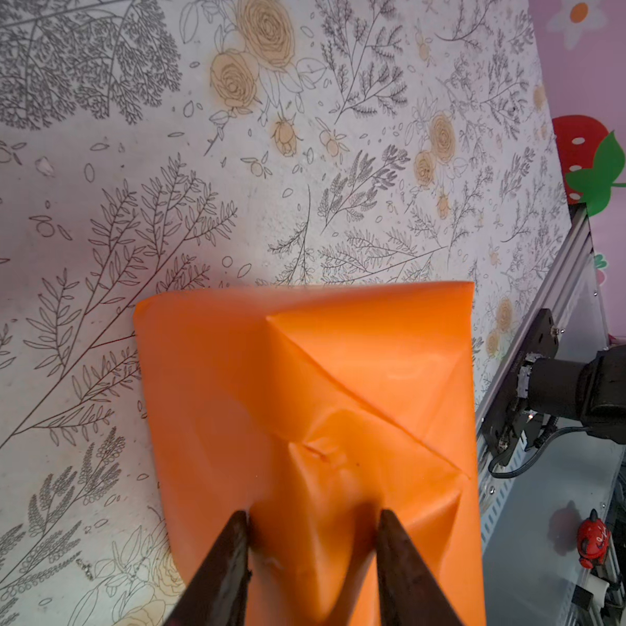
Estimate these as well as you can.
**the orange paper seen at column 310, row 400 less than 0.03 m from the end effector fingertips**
No

